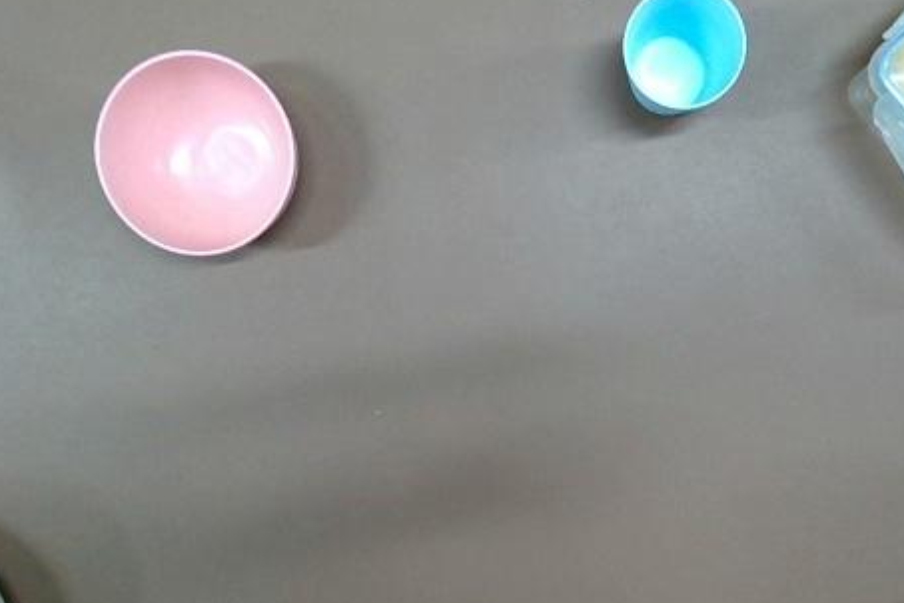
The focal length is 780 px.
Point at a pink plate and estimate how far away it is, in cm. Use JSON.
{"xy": [196, 146], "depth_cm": 55.8}
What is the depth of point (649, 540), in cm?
60.6
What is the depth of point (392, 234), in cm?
57.7
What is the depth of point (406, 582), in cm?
61.3
